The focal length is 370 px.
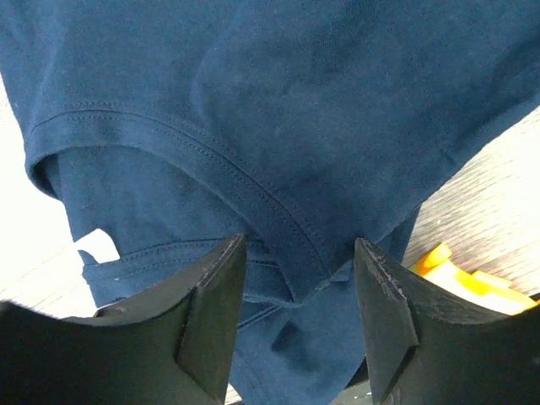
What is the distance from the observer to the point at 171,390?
0.227ft

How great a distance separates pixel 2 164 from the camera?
0.982ft

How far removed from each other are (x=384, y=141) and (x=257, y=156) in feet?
0.182

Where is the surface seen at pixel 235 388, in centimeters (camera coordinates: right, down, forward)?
(-2.2, 12.1, 23.9)

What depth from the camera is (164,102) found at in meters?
0.167

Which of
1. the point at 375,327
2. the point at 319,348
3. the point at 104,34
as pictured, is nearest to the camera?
the point at 375,327

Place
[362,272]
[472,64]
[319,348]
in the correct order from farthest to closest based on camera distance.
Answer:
1. [319,348]
2. [472,64]
3. [362,272]

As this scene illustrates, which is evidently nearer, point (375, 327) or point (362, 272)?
point (375, 327)

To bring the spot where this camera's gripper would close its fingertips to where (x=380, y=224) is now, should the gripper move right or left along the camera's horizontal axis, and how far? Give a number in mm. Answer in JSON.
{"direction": "right", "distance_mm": 39}

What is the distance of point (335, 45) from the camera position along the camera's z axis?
0.485 feet

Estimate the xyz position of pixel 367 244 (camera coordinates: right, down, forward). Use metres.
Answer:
(0.036, 0.016, 0.133)

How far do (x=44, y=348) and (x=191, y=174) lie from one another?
0.417 feet

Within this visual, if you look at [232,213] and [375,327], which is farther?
[232,213]

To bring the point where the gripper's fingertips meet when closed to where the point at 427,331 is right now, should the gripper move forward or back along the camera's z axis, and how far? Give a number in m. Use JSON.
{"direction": "back", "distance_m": 0.088}

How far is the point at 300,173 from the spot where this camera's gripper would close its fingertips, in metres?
0.034

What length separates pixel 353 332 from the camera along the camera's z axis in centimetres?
21.2

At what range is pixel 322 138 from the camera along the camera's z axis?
15.6cm

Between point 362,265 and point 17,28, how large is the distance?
206 mm

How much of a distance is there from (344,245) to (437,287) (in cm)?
7.5

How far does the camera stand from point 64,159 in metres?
0.190

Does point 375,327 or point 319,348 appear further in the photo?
point 319,348

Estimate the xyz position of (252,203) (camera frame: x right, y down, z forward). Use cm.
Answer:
(-0.7, 0.1, 16.4)

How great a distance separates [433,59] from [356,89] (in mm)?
33

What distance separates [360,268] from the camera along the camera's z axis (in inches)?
4.92

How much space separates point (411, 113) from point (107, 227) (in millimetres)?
158

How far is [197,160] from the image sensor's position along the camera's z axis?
0.164 m

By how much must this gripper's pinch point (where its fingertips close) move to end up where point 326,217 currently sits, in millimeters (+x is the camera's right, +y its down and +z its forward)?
(14, -12, 13)
